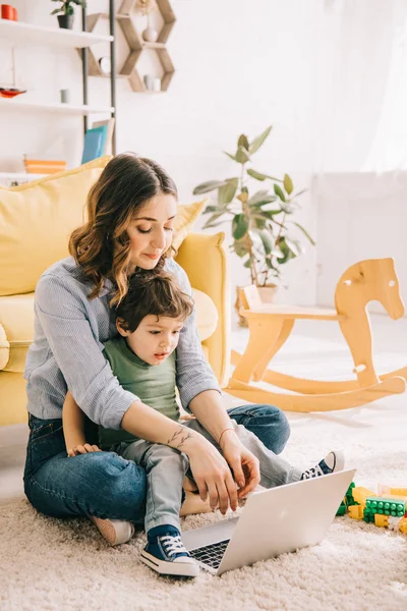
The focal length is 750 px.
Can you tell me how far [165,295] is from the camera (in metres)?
1.46

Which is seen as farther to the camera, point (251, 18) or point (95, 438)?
point (251, 18)

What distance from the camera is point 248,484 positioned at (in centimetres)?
135

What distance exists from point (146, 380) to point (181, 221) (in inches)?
38.6

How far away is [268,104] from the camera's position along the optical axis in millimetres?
4660

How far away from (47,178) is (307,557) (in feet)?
4.94

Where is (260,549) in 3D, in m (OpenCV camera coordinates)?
(0.10, 0.42, 1.29)

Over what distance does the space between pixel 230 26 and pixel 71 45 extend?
1.07m

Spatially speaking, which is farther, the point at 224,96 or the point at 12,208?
the point at 224,96

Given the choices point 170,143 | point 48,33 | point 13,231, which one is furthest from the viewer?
point 170,143

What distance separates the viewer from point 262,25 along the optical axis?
4574mm

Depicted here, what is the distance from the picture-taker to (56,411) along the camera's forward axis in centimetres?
151

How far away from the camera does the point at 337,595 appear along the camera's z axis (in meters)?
1.19

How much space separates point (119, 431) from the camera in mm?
1496

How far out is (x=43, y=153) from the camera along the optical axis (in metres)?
3.89

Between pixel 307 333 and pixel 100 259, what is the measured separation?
2616mm

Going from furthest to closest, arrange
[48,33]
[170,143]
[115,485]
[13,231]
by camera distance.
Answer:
[170,143] → [48,33] → [13,231] → [115,485]

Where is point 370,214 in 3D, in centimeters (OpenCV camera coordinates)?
(104, -57, 468)

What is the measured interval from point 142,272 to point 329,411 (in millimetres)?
1132

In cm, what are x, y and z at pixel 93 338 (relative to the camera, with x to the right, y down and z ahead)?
(-21, 6, 143)

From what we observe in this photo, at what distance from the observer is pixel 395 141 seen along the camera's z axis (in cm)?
443

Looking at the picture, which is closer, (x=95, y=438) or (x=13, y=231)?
(x=95, y=438)

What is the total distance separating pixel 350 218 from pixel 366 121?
0.61 metres
